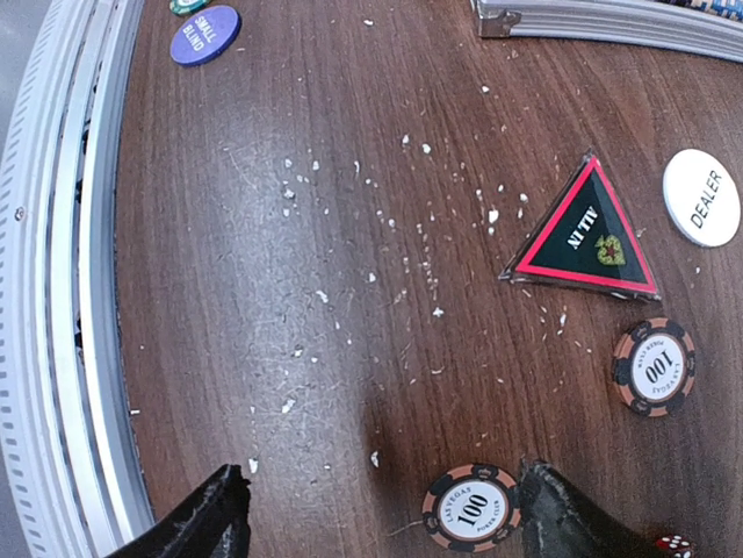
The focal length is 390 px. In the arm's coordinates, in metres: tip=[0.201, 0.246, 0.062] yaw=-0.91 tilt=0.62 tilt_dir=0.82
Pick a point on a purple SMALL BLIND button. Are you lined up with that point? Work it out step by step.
Purple SMALL BLIND button: pixel (206, 33)
Where the gripper would land, going straight down: (399, 443)
Gap right in the image ≈ -0.106 m
Gap up in the image ≈ 0.215 m
Image right, in the arm's axes = (cos(yaw), sin(yaw)) = (cos(-0.91), sin(-0.91)) = (0.614, -0.790)
Image up, in the arm's axes = (-sin(yaw), cos(yaw)) = (0.790, 0.614)
Move = gap right · image right + gap up · image up = -0.106 · (0.614, -0.790) + 0.215 · (0.790, 0.614) = (0.105, 0.216) m
Goal = tip + move = (0.201, 0.246) + (0.105, 0.216) = (0.306, 0.462) m
Distance to move = √(0.105² + 0.216²) = 0.240 m
Lined up (within 0.02 m)? 0.240 ≥ 0.02, so no
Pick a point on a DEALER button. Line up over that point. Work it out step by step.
DEALER button: pixel (702, 198)
Where the gripper would land, going straight down: (399, 443)
Gap right in the image ≈ 0.145 m
Gap up in the image ≈ 0.095 m
Image right, in the arm's axes = (cos(yaw), sin(yaw)) = (cos(-0.91), sin(-0.91)) = (0.614, -0.790)
Image up, in the arm's axes = (-sin(yaw), cos(yaw)) = (0.790, 0.614)
Move = gap right · image right + gap up · image up = 0.145 · (0.614, -0.790) + 0.095 · (0.790, 0.614) = (0.164, -0.056) m
Goal = tip + move = (0.201, 0.246) + (0.164, -0.056) = (0.365, 0.190) m
Distance to move = √(0.164² + (-0.056)²) = 0.173 m
Lined up before the move (within 0.02 m)? 0.173 ≥ 0.02, so no
